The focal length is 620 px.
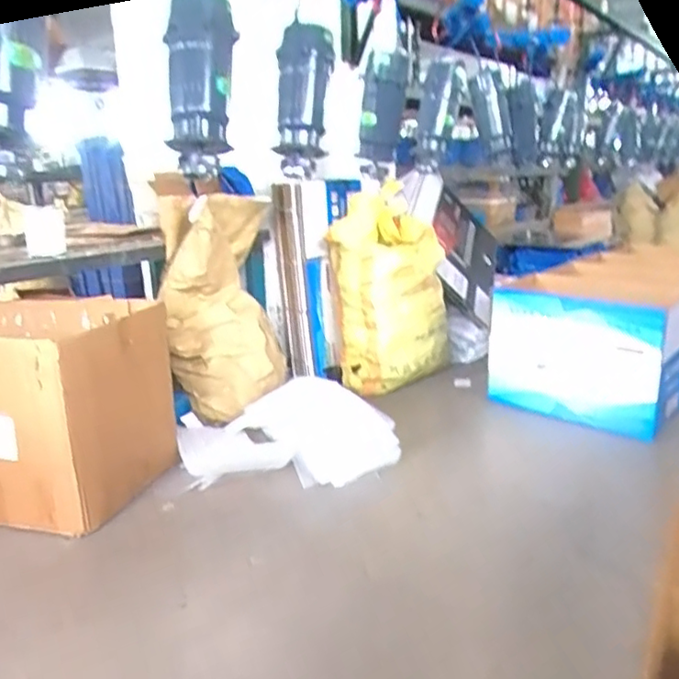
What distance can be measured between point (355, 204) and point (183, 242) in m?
0.628

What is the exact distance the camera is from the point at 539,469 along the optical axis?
149.4 cm

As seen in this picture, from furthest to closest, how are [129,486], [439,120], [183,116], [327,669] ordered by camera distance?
1. [439,120]
2. [129,486]
3. [183,116]
4. [327,669]

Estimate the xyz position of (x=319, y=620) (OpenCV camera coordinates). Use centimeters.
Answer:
(-3.5, 50.4, 111.2)

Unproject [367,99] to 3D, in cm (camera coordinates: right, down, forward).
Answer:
(8.2, -70.4, 182.3)

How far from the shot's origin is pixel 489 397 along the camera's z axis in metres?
2.033

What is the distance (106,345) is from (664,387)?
57.75 inches

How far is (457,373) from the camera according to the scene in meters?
2.307

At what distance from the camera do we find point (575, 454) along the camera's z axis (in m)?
1.584

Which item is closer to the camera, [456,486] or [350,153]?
[456,486]

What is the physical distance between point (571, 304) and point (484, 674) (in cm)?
105.8

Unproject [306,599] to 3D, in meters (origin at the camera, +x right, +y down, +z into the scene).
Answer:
(-0.061, 0.486, 1.160)

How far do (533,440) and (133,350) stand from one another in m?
1.077

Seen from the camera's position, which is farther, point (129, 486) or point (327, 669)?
point (129, 486)

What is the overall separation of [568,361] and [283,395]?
823 mm

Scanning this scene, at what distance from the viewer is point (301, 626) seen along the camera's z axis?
1.099 metres

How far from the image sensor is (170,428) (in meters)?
1.721

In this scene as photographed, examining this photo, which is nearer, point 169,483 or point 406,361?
point 169,483

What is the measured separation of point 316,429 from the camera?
5.332 feet

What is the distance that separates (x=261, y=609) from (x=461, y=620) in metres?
0.357

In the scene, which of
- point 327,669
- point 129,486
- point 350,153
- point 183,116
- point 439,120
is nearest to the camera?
point 327,669

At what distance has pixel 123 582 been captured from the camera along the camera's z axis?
3.938 feet

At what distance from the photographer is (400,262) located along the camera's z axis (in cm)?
196.4
